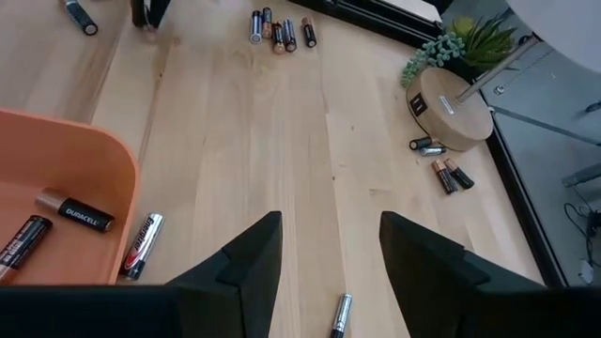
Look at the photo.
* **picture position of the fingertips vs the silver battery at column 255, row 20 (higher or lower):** lower
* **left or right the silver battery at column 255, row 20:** left
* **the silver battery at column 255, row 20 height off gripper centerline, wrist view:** 99 millimeters up
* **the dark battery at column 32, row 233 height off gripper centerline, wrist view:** 54 millimeters down
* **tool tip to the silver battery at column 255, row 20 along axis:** 339 millimeters
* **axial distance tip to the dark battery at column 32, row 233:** 77 millimeters
